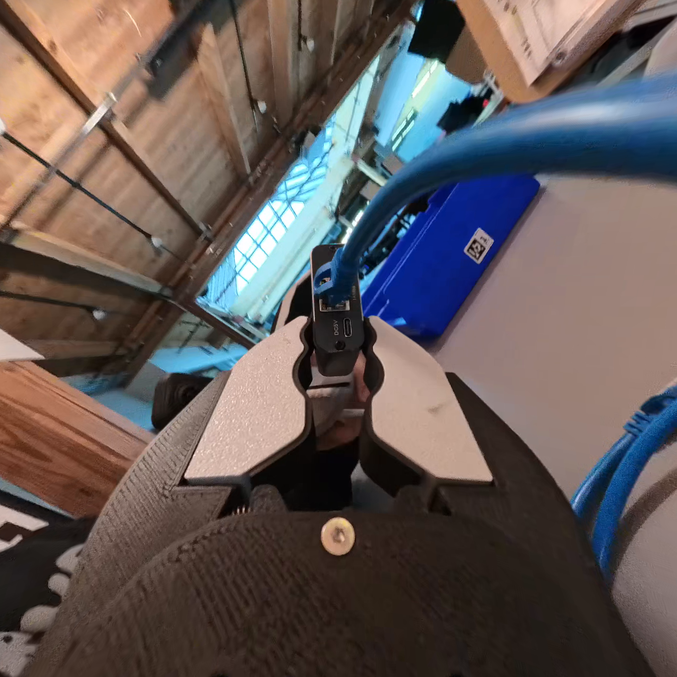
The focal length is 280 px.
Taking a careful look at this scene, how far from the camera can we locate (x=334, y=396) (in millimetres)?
142

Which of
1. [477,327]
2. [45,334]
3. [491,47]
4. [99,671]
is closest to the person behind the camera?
[99,671]

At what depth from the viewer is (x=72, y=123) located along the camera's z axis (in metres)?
2.389

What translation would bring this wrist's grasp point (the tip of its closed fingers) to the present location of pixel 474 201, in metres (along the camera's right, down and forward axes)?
(0.182, -0.177, 0.238)

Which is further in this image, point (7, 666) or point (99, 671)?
point (7, 666)

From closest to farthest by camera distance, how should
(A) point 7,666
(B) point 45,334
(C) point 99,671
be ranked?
(C) point 99,671, (A) point 7,666, (B) point 45,334

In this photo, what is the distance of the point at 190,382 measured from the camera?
0.230 m

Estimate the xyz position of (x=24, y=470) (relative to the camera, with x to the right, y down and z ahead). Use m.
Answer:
(-0.726, 0.305, 0.657)

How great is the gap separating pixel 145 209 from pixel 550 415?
15.481 ft

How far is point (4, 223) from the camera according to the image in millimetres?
1975

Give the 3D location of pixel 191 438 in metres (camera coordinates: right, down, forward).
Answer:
(-0.037, 0.025, 0.071)

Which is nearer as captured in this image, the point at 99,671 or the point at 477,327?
the point at 99,671

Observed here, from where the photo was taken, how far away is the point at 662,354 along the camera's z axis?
0.481ft

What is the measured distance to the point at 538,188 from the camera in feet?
1.326

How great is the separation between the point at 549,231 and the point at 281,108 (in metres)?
5.976

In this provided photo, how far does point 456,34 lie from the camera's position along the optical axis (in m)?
1.456

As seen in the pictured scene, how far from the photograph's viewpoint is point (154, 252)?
438.8cm

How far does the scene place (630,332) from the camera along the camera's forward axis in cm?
16.8

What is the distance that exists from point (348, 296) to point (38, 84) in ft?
11.275

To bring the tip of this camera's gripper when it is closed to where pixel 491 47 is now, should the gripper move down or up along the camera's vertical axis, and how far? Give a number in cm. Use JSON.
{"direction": "up", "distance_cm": 35.0}

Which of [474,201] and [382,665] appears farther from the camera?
[474,201]

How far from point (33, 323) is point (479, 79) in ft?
15.663

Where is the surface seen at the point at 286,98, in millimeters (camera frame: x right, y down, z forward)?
(-835, -3858, 4560)

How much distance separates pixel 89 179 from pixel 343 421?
12.909 ft

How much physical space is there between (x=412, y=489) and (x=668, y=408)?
13.1 cm

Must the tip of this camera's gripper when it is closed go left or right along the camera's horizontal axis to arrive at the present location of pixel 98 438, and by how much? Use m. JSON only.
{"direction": "left", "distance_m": 0.596}

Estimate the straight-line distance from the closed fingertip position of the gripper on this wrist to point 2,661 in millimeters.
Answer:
315
